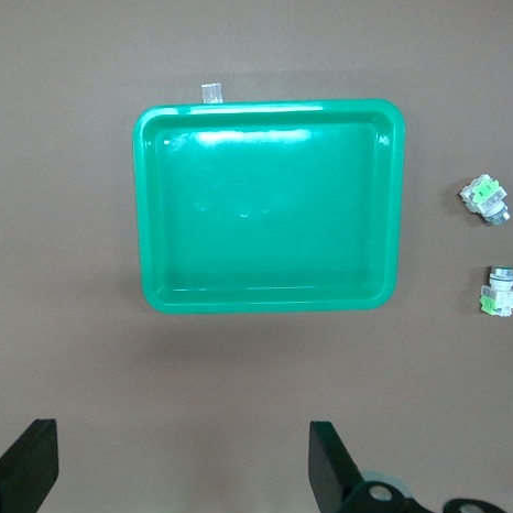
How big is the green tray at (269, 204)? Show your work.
Real span: about 33.2 cm
Opposite edges: (137, 199), (401, 199)
Span in the image = 401 - 137 = 264 px
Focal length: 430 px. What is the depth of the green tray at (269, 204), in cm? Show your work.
Depth = focal length * real span / span in the image = 430 * 33.2 / 264 = 54.1 cm
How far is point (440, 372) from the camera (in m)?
0.612
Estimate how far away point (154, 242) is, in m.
0.553
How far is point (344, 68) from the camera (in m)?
0.528
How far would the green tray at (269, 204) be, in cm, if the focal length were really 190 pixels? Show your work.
Depth = focal length * real span / span in the image = 190 * 33.2 / 264 = 23.9 cm
